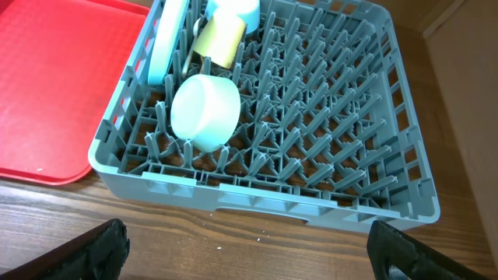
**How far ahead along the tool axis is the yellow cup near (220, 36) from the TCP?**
0.383 m

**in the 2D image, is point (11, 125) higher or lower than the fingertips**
higher

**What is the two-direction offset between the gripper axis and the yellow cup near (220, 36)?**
left by 0.046 m and up by 0.053 m

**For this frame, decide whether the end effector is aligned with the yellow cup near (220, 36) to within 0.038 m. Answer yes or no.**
no

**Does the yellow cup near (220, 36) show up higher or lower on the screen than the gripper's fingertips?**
higher

